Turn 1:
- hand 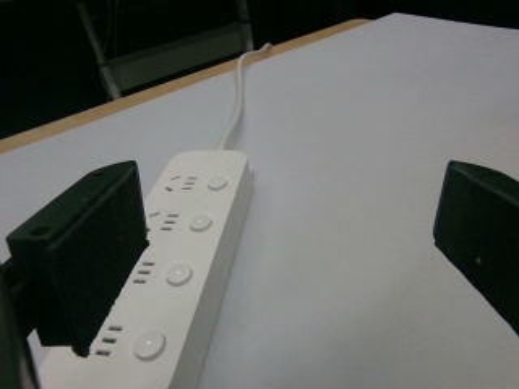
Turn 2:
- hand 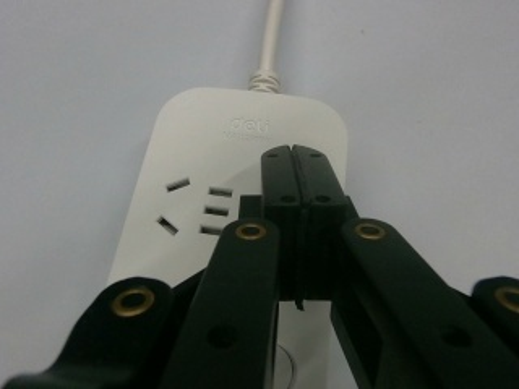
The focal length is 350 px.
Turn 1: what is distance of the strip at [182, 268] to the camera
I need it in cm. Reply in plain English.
The strip at [182, 268] has a depth from the camera of 20.7cm.
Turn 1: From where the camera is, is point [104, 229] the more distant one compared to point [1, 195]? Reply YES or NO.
NO
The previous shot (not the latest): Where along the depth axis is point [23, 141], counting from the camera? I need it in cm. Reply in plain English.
The range from the camera to point [23, 141] is 49.3cm.
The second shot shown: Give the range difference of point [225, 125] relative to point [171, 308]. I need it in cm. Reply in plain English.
Point [225, 125] is farther from the camera than point [171, 308] by 6.7cm.
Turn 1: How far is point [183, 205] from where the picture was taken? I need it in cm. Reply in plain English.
The distance from the camera to point [183, 205] is 25.5cm.
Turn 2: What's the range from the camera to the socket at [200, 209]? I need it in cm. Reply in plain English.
The camera depth at the socket at [200, 209] is 11.7cm.
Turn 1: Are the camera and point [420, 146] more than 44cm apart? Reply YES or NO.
NO
